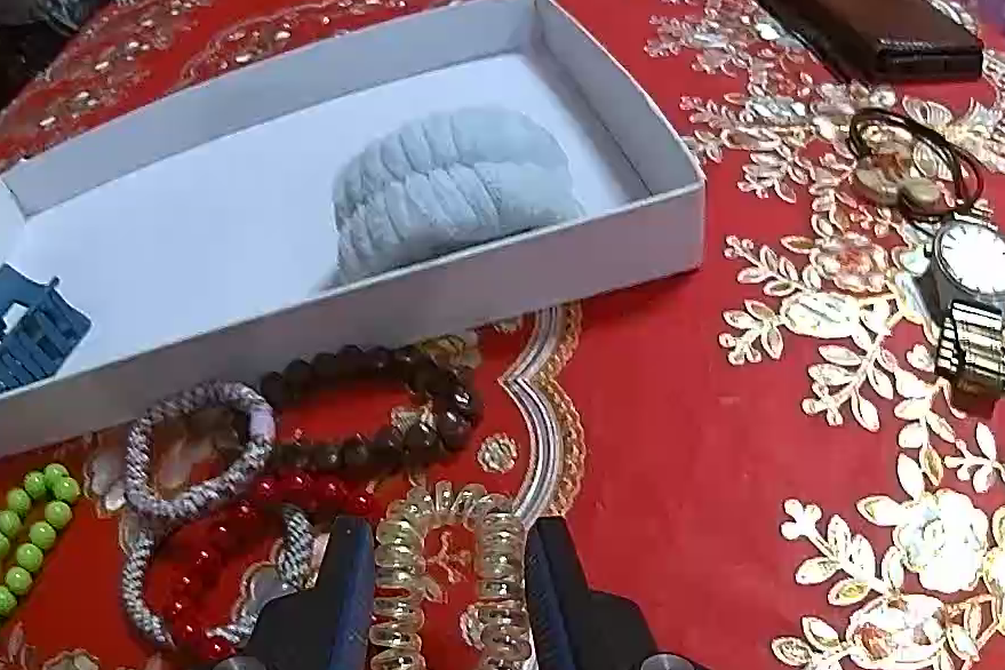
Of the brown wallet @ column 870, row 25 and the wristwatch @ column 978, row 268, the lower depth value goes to the wristwatch.
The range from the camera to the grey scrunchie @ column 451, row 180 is 21 centimetres.
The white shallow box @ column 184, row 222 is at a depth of 32 centimetres.
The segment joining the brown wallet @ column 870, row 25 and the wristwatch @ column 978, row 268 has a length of 18 centimetres.
